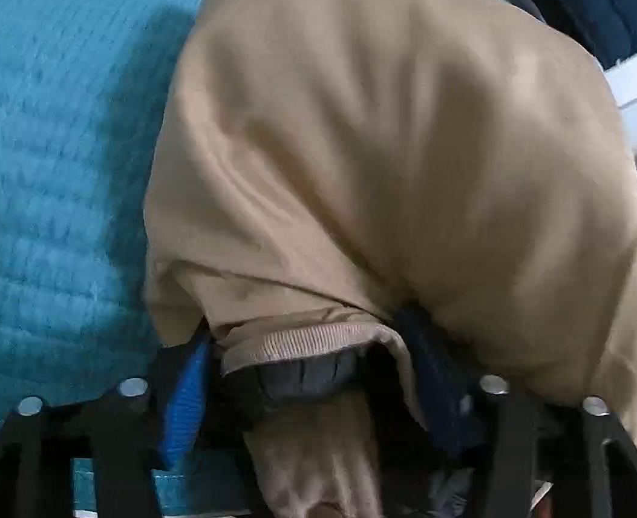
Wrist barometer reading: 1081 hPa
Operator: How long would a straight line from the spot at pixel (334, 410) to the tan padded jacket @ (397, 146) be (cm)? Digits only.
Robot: 7.3
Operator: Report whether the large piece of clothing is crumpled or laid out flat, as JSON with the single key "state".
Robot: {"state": "crumpled"}
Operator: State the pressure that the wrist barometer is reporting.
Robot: The wrist barometer is reporting 1081 hPa.
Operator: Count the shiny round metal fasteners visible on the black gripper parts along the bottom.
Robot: Four
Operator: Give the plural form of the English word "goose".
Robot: The plural of "goose" is "geese".
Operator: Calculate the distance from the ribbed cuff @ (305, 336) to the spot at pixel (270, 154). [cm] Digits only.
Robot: 4.7
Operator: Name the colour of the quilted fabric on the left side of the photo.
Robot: Teal blue
